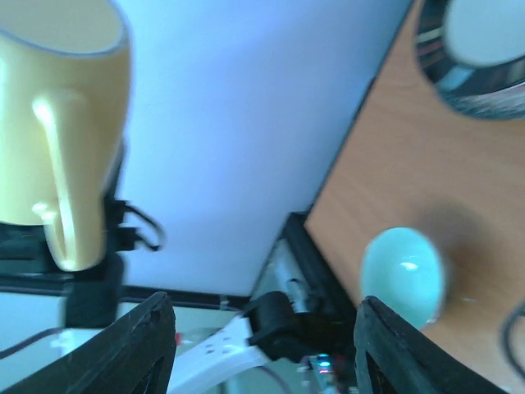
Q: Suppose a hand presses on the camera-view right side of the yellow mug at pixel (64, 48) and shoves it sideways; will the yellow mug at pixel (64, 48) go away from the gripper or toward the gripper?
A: Away from the gripper.
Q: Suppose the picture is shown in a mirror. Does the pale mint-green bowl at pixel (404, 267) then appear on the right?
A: No.
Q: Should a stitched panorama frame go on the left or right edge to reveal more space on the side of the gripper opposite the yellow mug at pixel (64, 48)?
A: Right.
